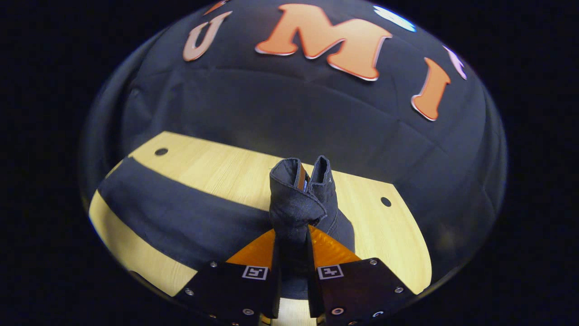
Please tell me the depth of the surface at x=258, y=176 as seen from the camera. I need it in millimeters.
405 mm
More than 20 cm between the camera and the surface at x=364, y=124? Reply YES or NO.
YES
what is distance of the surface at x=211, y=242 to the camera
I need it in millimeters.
185 mm
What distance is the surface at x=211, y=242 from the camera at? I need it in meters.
0.184 m
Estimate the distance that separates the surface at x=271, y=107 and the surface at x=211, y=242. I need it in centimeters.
41.2 cm
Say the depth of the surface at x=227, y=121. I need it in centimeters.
44.0 cm
